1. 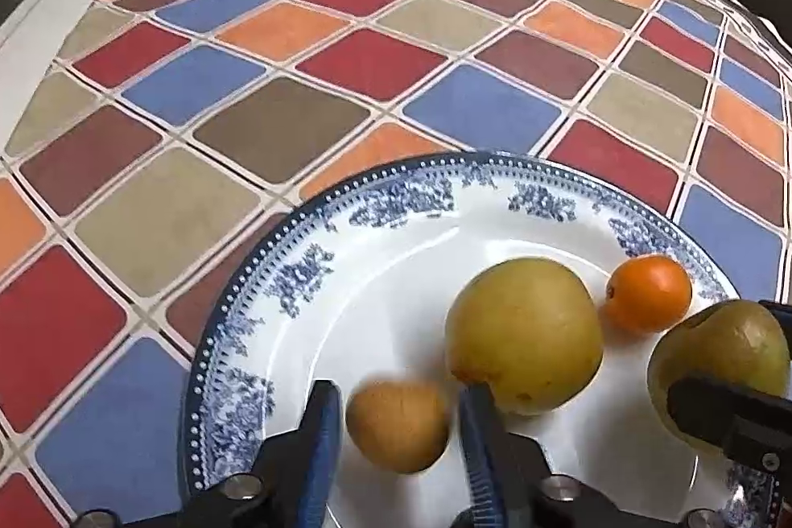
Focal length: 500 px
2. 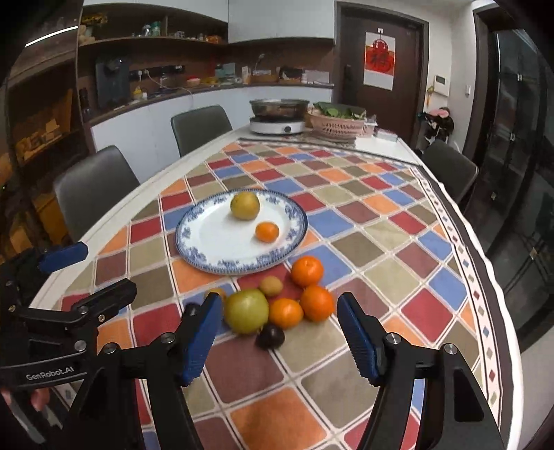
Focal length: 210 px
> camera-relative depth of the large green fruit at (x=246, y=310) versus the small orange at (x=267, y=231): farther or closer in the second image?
closer
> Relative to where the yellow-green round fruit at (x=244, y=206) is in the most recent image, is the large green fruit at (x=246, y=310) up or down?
down
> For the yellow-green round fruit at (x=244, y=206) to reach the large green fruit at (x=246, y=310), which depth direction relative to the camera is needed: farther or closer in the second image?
closer
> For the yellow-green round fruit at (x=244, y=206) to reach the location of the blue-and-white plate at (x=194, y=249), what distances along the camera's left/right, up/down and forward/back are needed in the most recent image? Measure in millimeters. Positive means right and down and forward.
-73, +68, -33
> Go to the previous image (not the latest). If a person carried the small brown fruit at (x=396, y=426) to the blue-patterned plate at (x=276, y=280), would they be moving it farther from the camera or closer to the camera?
farther
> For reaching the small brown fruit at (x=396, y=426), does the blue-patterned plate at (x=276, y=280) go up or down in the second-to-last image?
down
